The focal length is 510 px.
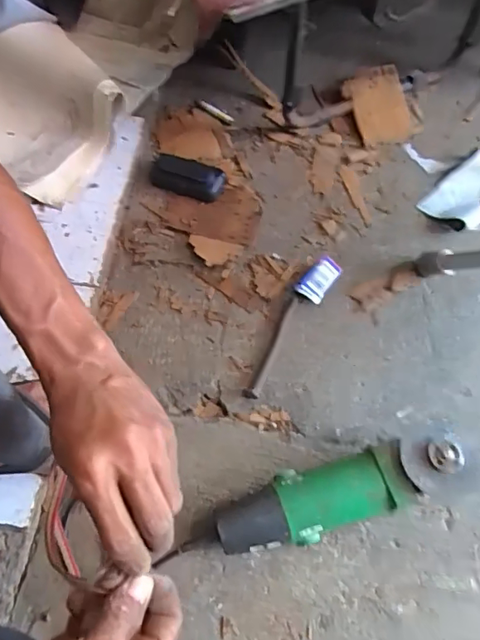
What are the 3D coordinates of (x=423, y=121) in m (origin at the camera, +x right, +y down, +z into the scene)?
(0.274, -0.301, 0.798)

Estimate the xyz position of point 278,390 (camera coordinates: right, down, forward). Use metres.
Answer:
(0.044, 0.084, 0.621)

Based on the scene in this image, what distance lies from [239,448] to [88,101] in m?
0.508

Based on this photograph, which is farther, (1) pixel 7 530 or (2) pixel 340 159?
(2) pixel 340 159

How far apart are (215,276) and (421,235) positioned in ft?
0.939

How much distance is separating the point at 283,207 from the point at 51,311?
443mm

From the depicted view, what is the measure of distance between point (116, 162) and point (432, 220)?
1.475 ft

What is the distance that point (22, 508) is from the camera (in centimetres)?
54.5

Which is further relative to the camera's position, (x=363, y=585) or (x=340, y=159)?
(x=340, y=159)

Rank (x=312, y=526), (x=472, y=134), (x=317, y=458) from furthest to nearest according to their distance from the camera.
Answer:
(x=472, y=134), (x=317, y=458), (x=312, y=526)

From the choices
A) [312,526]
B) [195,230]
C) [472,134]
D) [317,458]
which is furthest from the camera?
[472,134]

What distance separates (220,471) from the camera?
1.907 feet

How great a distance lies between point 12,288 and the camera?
1.135ft

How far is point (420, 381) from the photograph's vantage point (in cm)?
62.5

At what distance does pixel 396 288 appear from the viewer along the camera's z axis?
679mm

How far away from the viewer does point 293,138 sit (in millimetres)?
776

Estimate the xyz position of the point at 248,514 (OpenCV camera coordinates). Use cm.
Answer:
(0.7, 19.0, 51.2)

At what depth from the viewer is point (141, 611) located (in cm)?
32.3

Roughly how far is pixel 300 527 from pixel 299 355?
0.664 ft

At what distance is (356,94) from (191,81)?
0.260 m

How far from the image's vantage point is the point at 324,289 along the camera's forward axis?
0.665m

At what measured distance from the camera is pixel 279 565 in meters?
0.545

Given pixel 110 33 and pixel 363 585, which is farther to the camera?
pixel 110 33
